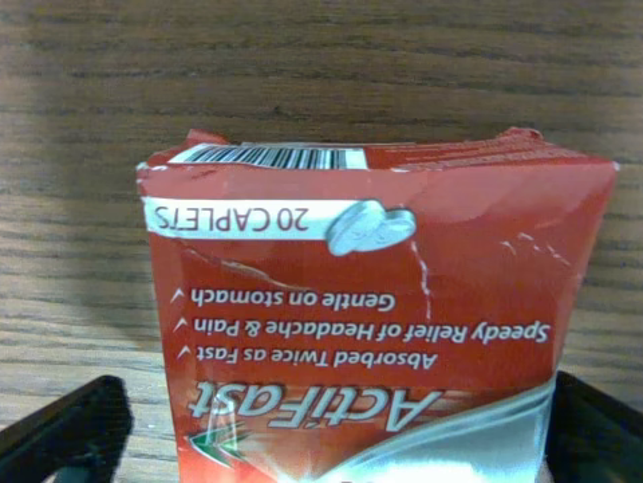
**For the log: distance between the spot at pixel (441, 77) and the spot at pixel (213, 350)? I need it in metres.**
0.069

**Range to the spot at pixel (205, 362)? I need it in metres.**
0.068

**Check whether the distance from the camera to the spot at pixel (498, 87) is below 0.042 m.**
No.

